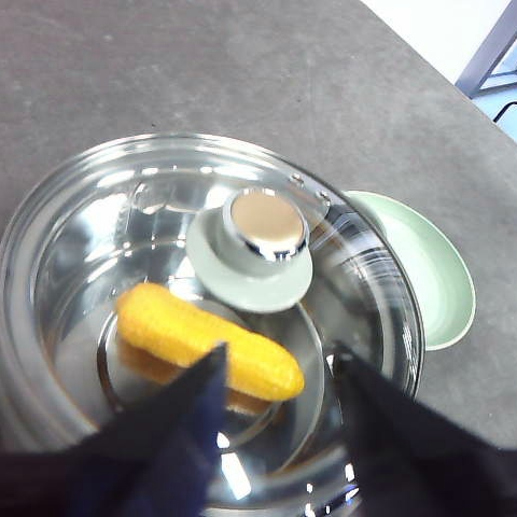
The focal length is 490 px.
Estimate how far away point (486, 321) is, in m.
0.542
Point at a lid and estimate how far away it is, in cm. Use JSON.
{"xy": [101, 228], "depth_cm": 30.7}
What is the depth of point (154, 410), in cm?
9.2
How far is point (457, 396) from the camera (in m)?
0.465
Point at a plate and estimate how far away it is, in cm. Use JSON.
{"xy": [436, 269], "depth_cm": 55.9}
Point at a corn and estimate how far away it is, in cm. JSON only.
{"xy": [158, 323], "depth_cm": 30.0}
